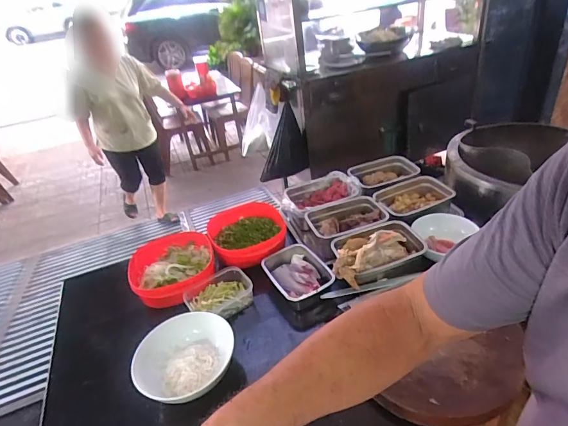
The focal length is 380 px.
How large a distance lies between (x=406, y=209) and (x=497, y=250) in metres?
0.796

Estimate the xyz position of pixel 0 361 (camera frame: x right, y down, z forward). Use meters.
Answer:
(-1.224, 0.643, 1.709)

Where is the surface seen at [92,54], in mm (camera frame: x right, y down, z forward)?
(-873, -728, 1787)

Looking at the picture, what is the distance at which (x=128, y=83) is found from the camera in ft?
6.800

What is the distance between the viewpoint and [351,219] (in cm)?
104.2

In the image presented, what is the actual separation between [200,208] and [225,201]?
186 millimetres

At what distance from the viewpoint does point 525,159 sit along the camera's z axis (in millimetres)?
1107

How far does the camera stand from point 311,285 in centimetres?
87.7

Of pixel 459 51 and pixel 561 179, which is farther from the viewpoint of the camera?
pixel 459 51

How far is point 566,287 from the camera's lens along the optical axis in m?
0.243

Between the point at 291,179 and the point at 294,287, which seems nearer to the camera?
the point at 294,287

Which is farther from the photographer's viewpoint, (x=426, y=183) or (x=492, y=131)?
(x=492, y=131)

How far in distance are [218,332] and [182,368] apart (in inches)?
3.83

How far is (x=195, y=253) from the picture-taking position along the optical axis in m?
1.048

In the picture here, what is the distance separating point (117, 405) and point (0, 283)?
1.925 m

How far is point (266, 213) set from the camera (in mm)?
1154

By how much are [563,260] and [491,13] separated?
2553mm

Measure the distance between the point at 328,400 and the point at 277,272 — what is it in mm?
603

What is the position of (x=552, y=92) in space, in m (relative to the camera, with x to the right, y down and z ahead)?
(1.470, -0.662, 1.997)

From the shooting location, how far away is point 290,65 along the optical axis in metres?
1.877

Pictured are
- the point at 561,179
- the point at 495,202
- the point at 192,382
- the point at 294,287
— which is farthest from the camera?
the point at 495,202

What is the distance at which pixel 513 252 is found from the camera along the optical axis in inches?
11.02

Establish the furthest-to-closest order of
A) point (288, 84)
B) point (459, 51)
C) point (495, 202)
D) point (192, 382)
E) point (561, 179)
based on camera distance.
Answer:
point (459, 51) → point (288, 84) → point (495, 202) → point (192, 382) → point (561, 179)
